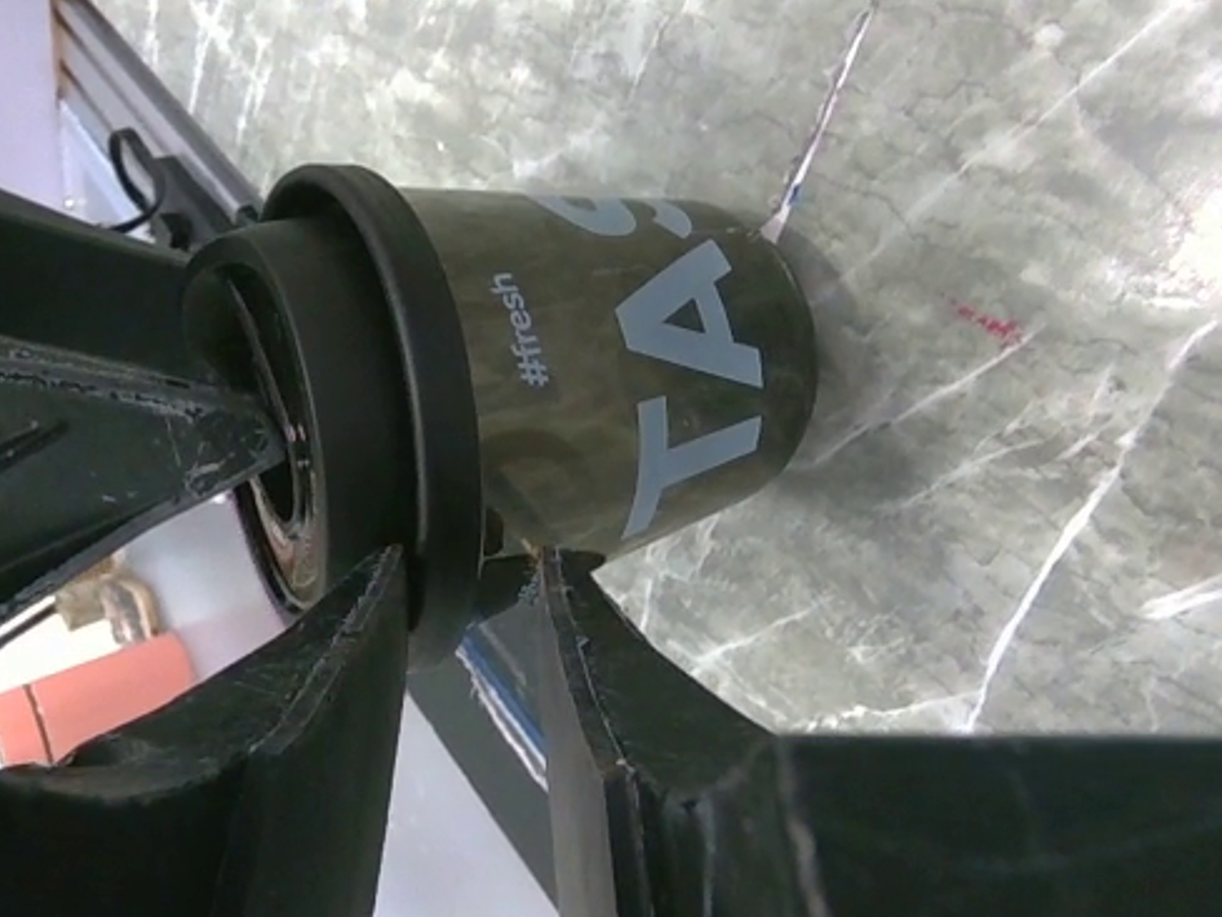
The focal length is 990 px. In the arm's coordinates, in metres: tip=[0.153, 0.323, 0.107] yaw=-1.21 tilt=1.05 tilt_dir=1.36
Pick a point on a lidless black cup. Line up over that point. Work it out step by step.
Lidless black cup: at (594, 367)
Going straight down, the gripper lands at: (481, 566)
Offset right in the picture ≈ -0.005 m (as if seen from straight overhead; perspective puts the point's pixel right of the landing spot)
Offset up in the picture ≈ 0.026 m
Picture right, in the arm's axes = (cos(yaw), sin(yaw)) = (cos(-1.21), sin(-1.21)) = (0.353, -0.936)
Picture up, in the arm's axes = (-sin(yaw), cos(yaw)) = (0.936, 0.353)
Move = offset right × picture right + offset up × picture up = -0.005 × (0.353, -0.936) + 0.026 × (0.936, 0.353) = (0.023, 0.014) m
Target = tip + move = (0.153, 0.323) + (0.023, 0.014) = (0.176, 0.337) m
Distance to move = √(0.023² + 0.014²) = 0.027 m
Lined up before moving (within 0.02 m)? 0.027 ≥ 0.02, so no
